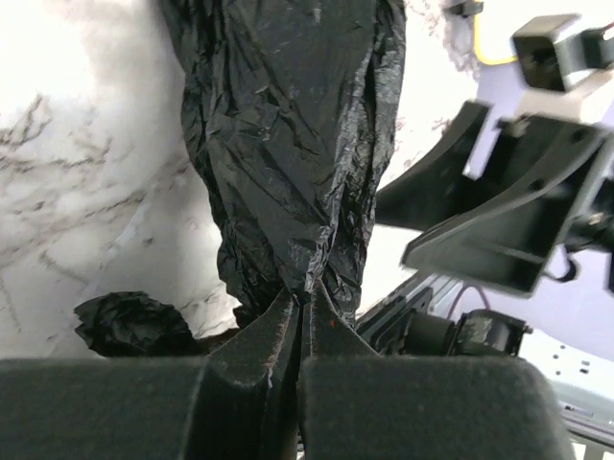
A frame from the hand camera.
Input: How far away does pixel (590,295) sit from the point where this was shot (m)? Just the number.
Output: 0.700
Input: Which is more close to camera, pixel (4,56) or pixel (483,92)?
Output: pixel (4,56)
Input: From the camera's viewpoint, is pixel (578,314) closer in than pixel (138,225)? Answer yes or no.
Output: no
